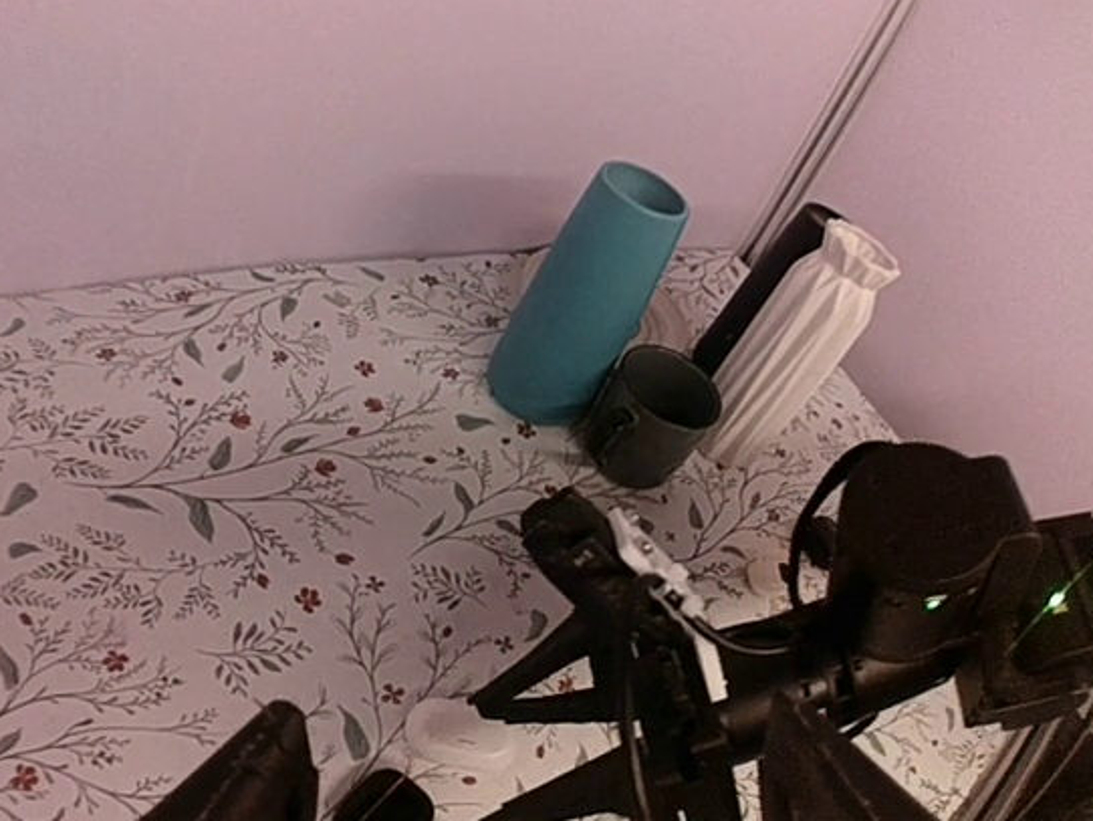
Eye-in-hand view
To place the white vase at 795,341 at the teal vase at 575,319, the robot would have to move it horizontally to the left in the image.
In camera directions, the teal vase at 575,319 must be moved to the dark mug at 670,392 by 0.084 metres to the right, 0.053 metres down and 0.071 metres forward.
